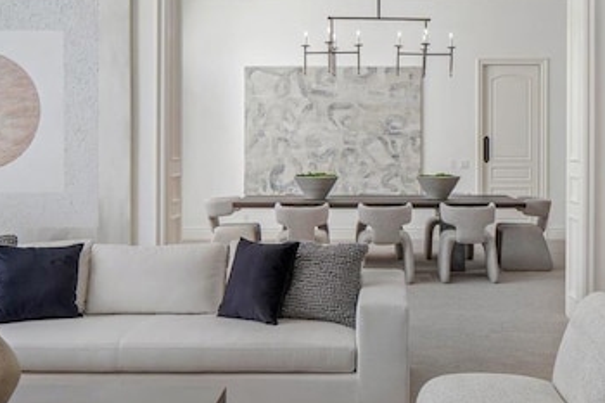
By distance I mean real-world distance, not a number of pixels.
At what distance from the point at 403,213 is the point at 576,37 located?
2445mm

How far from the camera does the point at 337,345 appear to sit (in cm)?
382

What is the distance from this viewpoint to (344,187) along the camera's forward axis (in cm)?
1068

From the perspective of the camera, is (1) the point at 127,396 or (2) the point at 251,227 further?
(2) the point at 251,227

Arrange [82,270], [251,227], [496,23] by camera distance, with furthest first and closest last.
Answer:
1. [496,23]
2. [251,227]
3. [82,270]

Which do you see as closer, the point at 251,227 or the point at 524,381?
the point at 524,381

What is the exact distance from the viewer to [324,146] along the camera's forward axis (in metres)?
10.7

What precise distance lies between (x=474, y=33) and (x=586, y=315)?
26.7ft

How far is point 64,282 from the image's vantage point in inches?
167

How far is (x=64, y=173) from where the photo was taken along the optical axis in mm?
5677

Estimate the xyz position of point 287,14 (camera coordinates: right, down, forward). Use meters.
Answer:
(-0.18, -2.35, 10.66)

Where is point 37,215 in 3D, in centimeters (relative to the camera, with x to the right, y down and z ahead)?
(-174, 9, 571)

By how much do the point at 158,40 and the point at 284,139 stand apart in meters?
5.15

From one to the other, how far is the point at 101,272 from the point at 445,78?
7091 mm

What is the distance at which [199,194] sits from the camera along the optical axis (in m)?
10.8

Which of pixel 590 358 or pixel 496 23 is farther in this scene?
pixel 496 23

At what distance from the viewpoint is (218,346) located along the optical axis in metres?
3.83

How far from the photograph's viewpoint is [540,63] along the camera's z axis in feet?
34.7

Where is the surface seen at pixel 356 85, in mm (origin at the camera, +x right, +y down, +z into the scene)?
(689, -1462, 10677)

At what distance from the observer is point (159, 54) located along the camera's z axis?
5614mm

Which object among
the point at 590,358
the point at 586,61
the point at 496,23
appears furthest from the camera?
the point at 496,23

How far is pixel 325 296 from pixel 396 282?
15.5 inches

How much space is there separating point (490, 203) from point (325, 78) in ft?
11.6
